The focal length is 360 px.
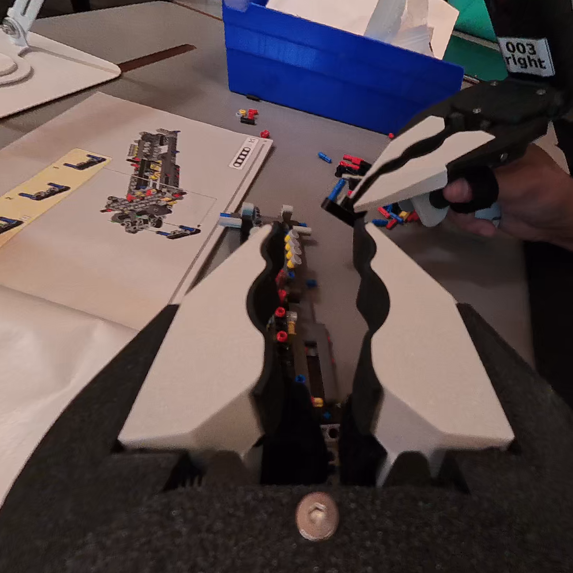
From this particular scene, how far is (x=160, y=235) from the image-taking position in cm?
27.2

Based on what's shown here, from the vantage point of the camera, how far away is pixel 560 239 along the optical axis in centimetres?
28.9

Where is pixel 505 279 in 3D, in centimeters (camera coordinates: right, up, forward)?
(19.9, 0.7, 30.1)

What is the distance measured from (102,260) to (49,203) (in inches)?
2.83

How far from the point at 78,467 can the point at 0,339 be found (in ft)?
0.550

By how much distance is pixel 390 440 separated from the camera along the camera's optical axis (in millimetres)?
72

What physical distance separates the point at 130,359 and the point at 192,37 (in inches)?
25.11

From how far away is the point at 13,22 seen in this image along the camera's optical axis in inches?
16.10

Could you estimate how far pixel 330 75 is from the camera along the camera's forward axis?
0.408 m

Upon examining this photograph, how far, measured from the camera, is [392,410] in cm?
6.8

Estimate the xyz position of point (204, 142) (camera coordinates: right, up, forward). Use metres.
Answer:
(-0.080, 0.148, 0.365)

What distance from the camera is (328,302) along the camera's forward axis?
25.8 cm

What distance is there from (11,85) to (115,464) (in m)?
0.454

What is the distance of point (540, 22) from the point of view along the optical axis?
19.2 cm

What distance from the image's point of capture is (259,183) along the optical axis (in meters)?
0.339

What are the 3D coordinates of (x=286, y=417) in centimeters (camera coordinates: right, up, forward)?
(0.2, -6.4, 18.0)
